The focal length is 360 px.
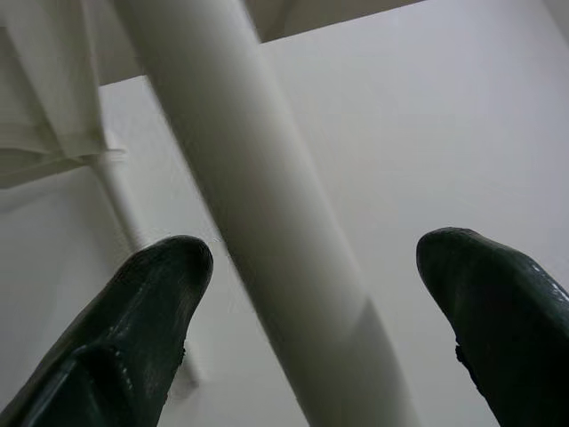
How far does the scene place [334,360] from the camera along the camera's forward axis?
0.077 meters

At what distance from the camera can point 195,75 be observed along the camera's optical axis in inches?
2.98

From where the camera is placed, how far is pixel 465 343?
0.257ft

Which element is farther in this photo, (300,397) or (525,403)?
(300,397)

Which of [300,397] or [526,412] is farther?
[300,397]

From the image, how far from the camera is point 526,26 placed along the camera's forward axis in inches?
31.38

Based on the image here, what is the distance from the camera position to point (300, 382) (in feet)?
0.262

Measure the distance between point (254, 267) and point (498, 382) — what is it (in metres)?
0.052

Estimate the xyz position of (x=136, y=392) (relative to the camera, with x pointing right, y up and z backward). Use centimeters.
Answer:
(-2.5, -3.1, -6.1)

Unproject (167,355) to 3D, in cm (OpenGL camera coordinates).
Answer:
(-2.3, -2.9, -7.2)

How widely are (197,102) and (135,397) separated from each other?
5.7cm

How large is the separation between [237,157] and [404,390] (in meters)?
0.067

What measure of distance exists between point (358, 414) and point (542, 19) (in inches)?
41.29

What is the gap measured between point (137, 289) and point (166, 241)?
2.2cm

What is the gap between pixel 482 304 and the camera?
0.239 ft

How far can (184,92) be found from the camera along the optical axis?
0.077 meters

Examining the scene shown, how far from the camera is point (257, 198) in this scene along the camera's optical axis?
7.6 cm

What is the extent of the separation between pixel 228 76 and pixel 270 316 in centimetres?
5.2

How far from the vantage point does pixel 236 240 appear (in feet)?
0.261

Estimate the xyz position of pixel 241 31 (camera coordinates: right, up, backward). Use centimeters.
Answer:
(-1.0, 4.0, -8.1)
